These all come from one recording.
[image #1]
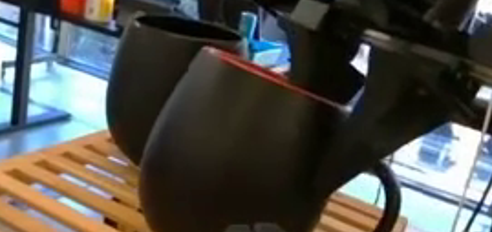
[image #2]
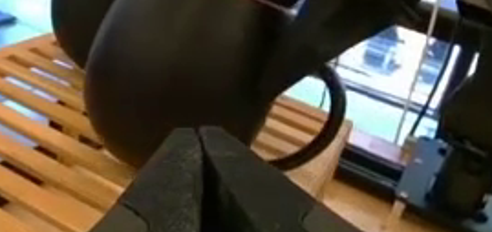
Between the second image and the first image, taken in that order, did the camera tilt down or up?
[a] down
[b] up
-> b
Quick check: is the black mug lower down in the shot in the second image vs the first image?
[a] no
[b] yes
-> a
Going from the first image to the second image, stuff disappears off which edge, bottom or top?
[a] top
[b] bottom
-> a
